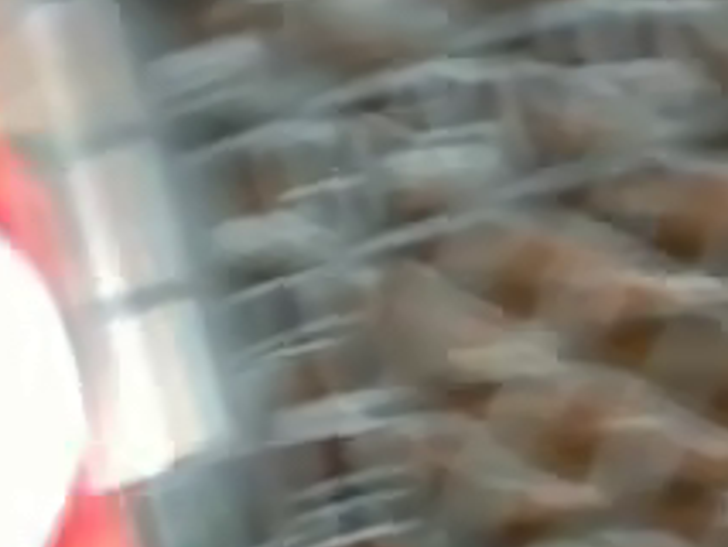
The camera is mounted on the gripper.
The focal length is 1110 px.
Looking through the camera, the point at 374,442 is about 37.3 cm away.
The distance of the point at 408,114 from the point at 551,182 is about 5.3 cm.
Along the camera's viewing axis, the point at 432,381 is 36.8 cm out.
The distance of the point at 11,251 from the point at 432,381 is about 17.5 cm.
Judging by eye, the point at 695,309 is 33.9 cm from the camera.
